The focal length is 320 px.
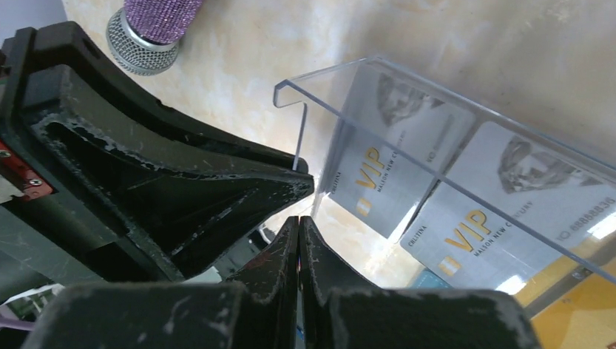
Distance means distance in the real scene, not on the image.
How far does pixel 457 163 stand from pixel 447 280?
0.224 ft

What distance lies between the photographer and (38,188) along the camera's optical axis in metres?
0.088

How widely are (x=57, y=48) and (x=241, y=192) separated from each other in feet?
0.265

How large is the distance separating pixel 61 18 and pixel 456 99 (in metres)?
0.557

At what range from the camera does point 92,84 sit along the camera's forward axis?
0.363 ft

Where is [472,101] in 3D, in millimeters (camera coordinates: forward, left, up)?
(135, -70, 31)

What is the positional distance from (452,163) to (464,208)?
0.022 meters

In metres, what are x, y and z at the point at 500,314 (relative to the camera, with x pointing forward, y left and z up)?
(0.032, -0.019, -0.014)

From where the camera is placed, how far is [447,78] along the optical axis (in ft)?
0.454

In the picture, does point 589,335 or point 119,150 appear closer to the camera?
point 119,150

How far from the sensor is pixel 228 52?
0.750 ft

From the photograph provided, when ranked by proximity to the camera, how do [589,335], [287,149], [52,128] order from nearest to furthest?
1. [52,128]
2. [589,335]
3. [287,149]

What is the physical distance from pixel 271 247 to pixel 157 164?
0.045 metres

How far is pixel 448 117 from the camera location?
13.8 centimetres

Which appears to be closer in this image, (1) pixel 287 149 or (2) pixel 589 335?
(2) pixel 589 335

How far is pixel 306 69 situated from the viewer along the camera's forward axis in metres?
0.188

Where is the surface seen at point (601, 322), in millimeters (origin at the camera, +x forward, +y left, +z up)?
(123, -115, -58)

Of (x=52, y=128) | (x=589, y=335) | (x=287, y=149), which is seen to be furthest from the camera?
(x=287, y=149)

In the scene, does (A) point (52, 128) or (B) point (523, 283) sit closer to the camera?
(A) point (52, 128)

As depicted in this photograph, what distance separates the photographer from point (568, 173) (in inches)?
4.48

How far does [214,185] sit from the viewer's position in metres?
0.130

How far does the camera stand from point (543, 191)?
0.121 metres
